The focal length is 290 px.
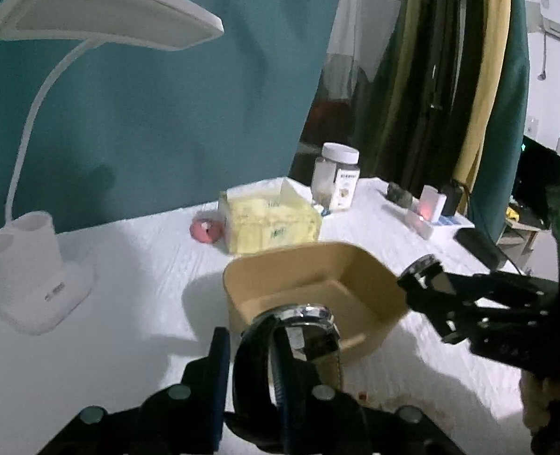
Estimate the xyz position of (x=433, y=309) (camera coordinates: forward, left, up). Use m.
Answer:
(0.175, -0.108, -0.053)

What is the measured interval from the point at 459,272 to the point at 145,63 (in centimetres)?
54.5

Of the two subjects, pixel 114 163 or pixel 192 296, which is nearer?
pixel 192 296

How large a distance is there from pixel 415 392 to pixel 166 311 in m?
0.251

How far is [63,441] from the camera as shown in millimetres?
43

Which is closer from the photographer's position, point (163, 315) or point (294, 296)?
point (163, 315)

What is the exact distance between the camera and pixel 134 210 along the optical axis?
0.384 meters

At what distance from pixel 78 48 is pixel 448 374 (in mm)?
413

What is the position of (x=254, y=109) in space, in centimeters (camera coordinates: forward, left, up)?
(38.9, 3.2, 17.0)

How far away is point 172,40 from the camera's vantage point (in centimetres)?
15.1

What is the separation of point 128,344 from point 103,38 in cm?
23.1

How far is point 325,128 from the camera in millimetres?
1423

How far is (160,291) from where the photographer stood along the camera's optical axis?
0.897 ft

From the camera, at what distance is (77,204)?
31.9 cm

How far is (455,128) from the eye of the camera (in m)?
0.982

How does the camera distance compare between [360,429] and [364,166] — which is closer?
[360,429]

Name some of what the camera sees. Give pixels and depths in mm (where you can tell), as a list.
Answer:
- wristwatch [298,332]
- white desk lamp [40,271]: 210 mm
- tan box [359,280]: 308 mm

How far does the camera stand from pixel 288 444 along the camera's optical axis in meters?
0.059
